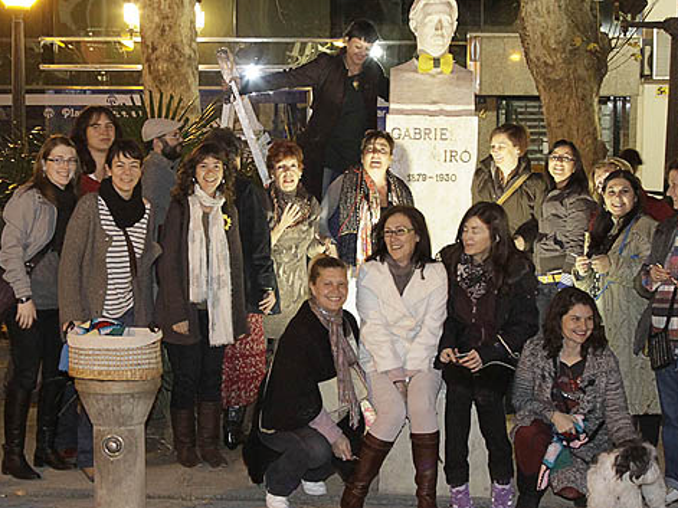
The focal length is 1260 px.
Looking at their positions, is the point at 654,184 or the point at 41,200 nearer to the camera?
the point at 41,200

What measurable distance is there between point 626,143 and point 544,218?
1356 cm

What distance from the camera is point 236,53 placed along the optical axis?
20.6 m

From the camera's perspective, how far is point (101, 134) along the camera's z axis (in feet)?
24.2

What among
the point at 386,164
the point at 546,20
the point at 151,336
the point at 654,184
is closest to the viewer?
the point at 151,336

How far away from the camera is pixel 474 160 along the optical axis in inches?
311

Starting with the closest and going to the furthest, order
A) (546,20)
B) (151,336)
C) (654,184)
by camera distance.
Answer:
(151,336), (546,20), (654,184)

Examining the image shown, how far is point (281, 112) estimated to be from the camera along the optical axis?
68.6 feet

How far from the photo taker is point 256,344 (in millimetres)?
7977

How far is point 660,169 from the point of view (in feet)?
69.5

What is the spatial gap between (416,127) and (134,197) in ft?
6.18

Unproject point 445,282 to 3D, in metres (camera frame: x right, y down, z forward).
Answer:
(0.56, 0.15, 6.64)

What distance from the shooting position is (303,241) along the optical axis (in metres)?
8.21

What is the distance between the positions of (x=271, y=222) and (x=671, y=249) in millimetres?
2614

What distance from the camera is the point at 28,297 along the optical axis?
22.7ft

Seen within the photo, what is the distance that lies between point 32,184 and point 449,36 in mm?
2669

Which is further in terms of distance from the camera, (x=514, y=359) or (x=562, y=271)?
(x=562, y=271)

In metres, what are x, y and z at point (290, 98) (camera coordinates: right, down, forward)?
(-0.80, -2.54, 20.59)

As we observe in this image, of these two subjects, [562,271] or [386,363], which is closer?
[386,363]

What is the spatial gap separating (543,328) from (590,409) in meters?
0.48

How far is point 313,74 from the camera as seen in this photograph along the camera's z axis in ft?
27.0

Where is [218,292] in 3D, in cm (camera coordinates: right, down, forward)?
(-70, 22, 730)

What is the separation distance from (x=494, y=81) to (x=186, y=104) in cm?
929
